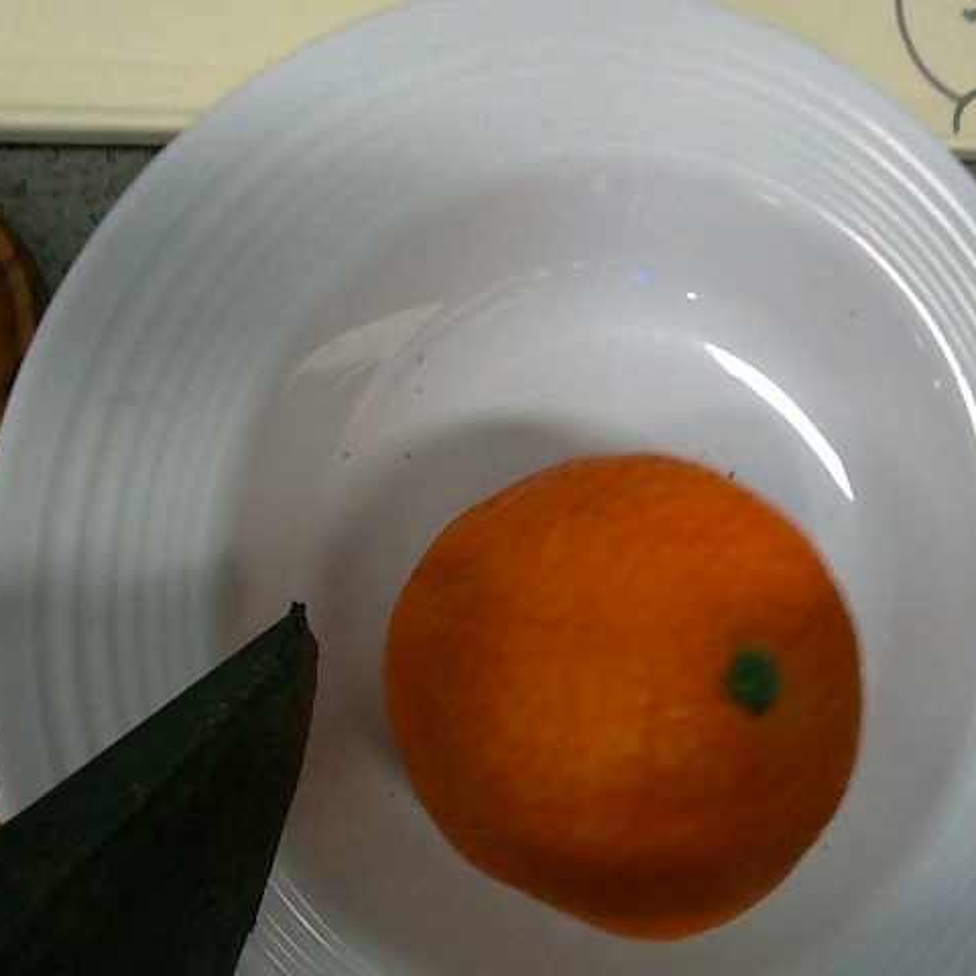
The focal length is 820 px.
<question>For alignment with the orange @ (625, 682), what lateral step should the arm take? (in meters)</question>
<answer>Left by 0.004 metres.</answer>
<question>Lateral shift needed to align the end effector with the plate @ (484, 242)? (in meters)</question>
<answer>Left by 0.026 metres.</answer>
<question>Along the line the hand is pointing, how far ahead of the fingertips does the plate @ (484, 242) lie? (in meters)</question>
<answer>Approximately 0.074 metres.</answer>
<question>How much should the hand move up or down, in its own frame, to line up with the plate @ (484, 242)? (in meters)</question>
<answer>Up by 0.033 metres.</answer>
